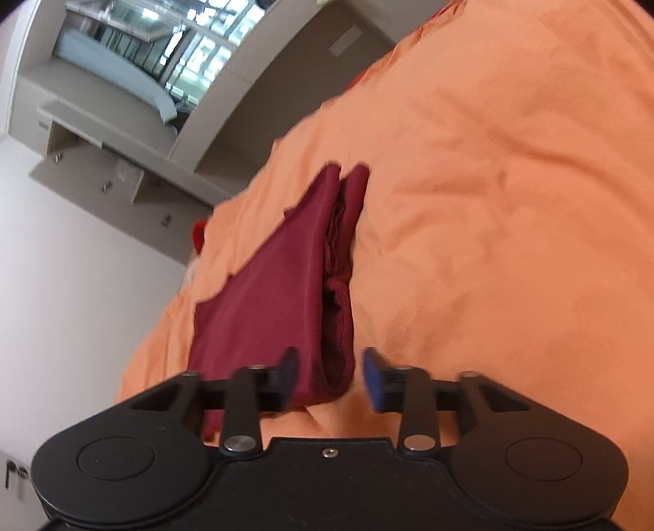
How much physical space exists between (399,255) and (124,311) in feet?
6.30

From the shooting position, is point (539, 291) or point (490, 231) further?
point (490, 231)

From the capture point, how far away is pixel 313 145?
1.554ft

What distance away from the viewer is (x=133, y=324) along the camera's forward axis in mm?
1578

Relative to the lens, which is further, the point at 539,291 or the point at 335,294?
the point at 335,294

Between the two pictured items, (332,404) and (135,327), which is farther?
(135,327)

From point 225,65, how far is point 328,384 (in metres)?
1.70

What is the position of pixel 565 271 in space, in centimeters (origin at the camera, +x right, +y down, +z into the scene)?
(11.0, -0.5, 11.3)

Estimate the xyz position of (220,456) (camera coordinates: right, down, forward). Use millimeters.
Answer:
(-23, 36, 52)

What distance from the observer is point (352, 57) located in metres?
1.64

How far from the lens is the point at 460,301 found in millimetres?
138

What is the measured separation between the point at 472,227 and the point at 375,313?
76mm

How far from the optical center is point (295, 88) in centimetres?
178.7

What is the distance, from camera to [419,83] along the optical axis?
0.25 meters

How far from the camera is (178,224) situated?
2.10 m

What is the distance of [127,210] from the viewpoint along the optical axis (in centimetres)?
180.7

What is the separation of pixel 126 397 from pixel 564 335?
3.172ft

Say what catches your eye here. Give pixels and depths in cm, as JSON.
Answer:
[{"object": "white wall", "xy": [82, 266], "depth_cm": 143.9}, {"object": "pale cabinet", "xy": [110, 163], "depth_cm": 180.6}, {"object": "bedcover", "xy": [511, 204], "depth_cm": 15.4}]
